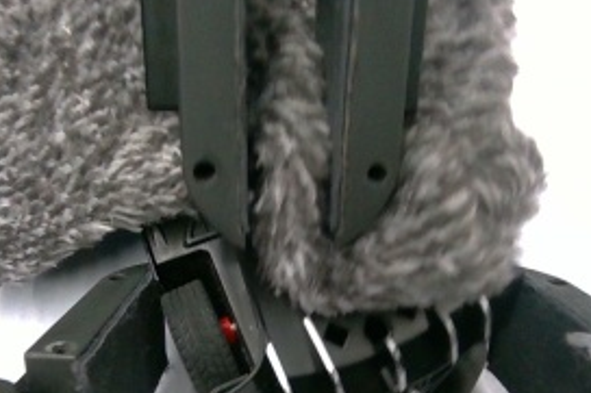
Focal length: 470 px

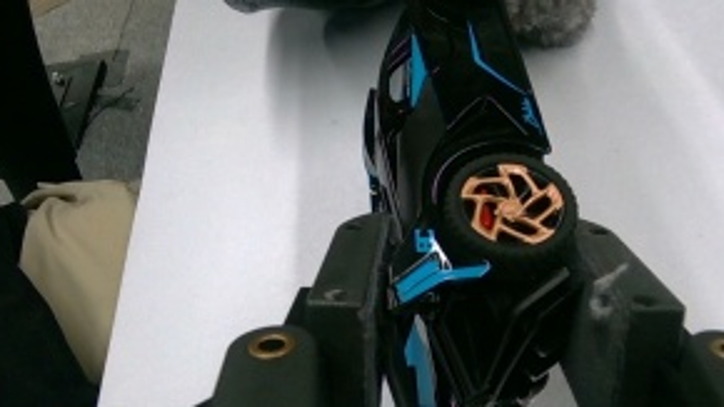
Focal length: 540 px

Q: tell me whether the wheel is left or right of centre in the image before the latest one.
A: Left.
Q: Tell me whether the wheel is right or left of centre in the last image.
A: Right.
